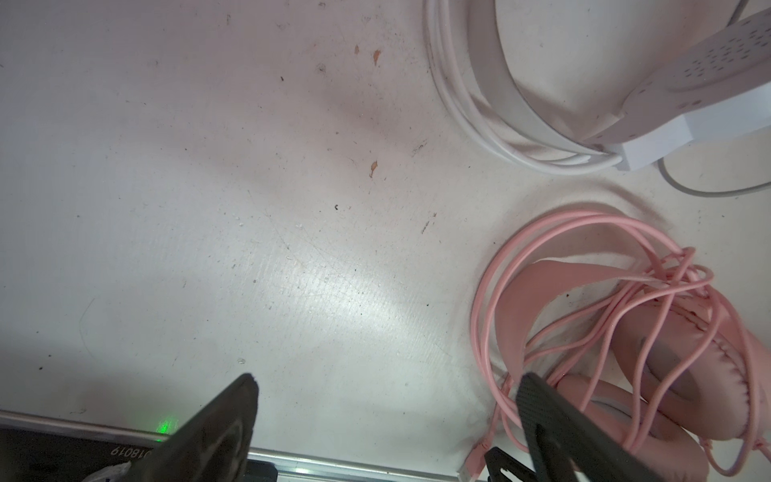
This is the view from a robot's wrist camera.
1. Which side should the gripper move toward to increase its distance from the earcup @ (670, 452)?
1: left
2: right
1: left
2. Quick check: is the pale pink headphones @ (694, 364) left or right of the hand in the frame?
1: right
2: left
1: right
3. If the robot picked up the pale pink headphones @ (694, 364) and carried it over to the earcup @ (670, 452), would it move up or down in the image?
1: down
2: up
1: down
